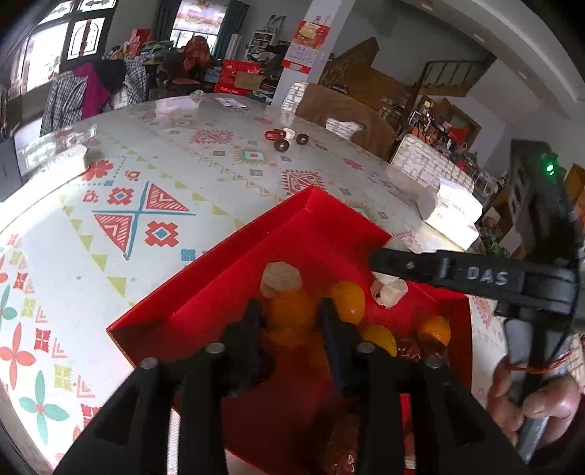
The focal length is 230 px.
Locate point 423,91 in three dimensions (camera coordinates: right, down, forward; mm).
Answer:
(2616, -3069, 3104)

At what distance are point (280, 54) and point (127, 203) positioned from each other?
9.278ft

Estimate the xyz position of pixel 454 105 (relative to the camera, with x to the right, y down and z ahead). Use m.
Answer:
(3.233, -2.800, 2.898)

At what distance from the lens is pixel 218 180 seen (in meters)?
0.254

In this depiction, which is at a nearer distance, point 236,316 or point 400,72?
point 236,316

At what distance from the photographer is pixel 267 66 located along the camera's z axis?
205.1 centimetres

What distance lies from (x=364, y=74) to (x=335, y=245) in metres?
4.307

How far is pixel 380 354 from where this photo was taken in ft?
0.233

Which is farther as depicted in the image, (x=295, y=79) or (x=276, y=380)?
(x=295, y=79)

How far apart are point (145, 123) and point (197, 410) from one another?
46.5cm

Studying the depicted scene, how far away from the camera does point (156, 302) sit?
0.107 m

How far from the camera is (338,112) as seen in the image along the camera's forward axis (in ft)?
2.523

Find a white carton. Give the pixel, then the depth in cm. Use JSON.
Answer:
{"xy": [453, 216], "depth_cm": 35.8}

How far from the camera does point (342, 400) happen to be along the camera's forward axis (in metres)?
0.122

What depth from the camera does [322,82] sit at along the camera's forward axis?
8.952 ft

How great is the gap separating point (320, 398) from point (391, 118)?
11.851ft

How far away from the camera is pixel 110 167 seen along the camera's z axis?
206 millimetres

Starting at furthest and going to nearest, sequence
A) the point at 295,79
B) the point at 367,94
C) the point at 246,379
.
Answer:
1. the point at 367,94
2. the point at 295,79
3. the point at 246,379
